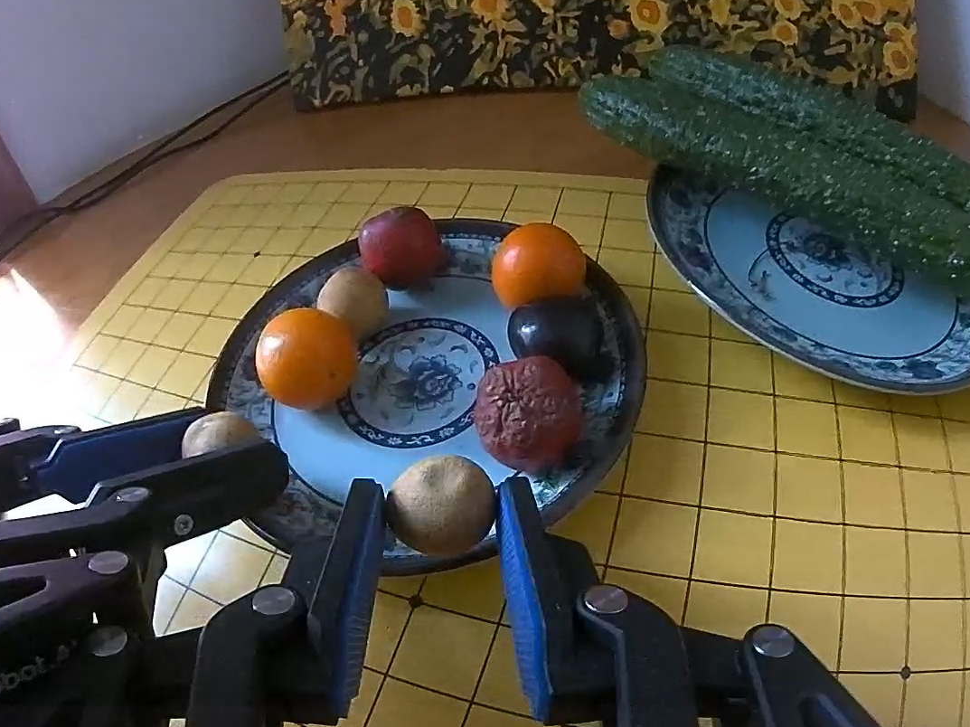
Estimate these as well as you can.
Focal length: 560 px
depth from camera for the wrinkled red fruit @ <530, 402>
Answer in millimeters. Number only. 140
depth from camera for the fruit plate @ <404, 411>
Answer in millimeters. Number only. 180
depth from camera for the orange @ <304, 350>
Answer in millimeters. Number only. 170
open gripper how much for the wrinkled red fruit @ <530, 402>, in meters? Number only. 0.028
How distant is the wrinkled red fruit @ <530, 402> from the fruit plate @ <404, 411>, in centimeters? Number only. 5.4
